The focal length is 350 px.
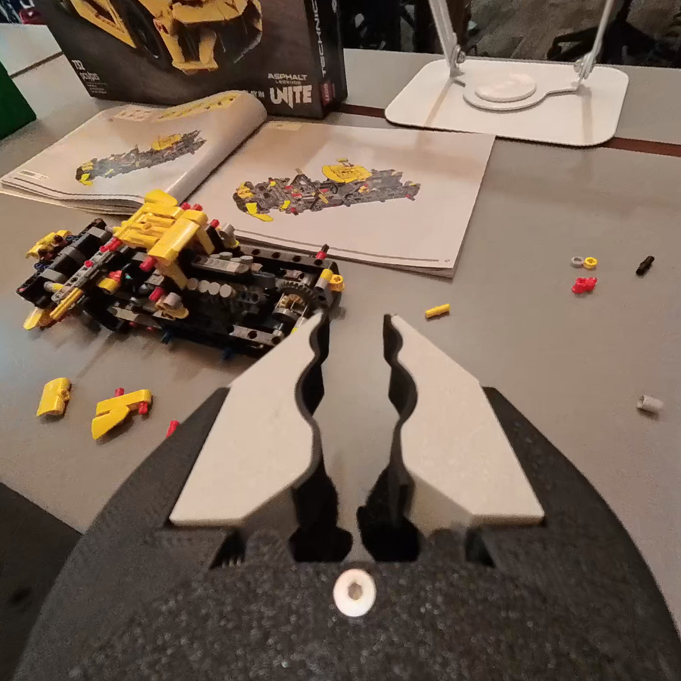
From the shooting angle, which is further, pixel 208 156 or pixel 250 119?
pixel 250 119

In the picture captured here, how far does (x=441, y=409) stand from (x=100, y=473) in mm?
205

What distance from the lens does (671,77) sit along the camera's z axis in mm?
351

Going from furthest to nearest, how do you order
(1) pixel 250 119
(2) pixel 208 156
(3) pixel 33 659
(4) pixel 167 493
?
(1) pixel 250 119 > (2) pixel 208 156 > (4) pixel 167 493 > (3) pixel 33 659

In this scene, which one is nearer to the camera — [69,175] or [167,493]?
[167,493]

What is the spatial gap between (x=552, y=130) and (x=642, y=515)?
0.34 meters

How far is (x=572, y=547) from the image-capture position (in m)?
0.06

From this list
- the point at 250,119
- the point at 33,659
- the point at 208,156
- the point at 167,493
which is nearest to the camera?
the point at 33,659

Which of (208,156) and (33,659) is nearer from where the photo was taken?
(33,659)

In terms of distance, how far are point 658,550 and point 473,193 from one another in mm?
264

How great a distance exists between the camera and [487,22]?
2.35 metres

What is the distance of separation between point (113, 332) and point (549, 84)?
19.04 inches

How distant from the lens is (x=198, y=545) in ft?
0.20

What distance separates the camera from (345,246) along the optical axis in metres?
0.28

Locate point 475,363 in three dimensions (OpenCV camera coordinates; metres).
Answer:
(0.082, 0.014, 0.201)

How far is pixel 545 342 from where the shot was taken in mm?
202

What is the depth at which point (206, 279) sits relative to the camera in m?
0.23

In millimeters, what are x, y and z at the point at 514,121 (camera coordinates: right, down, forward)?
(174, -216, 341)

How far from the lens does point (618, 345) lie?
0.19 m

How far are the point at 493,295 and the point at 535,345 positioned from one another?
4.5 cm

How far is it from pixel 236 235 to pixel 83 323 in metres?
0.13

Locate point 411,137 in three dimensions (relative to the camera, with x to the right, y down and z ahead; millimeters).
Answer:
(74, -205, 355)

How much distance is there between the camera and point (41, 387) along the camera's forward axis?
24.4 cm
